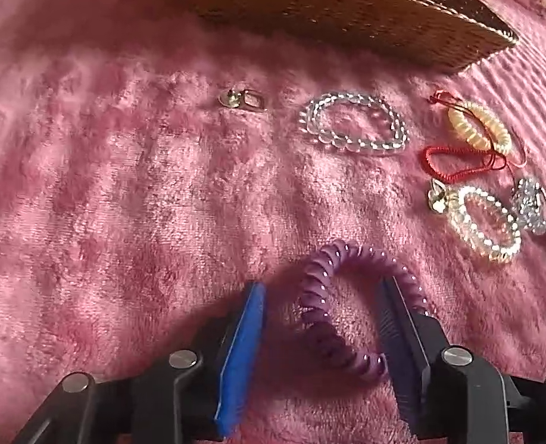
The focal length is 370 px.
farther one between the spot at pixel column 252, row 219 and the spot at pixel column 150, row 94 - The spot at pixel column 150, row 94
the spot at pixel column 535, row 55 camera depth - 45 cm
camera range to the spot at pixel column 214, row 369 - 8 cm
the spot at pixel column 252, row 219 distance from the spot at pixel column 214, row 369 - 7 cm
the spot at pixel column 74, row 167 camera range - 14 cm
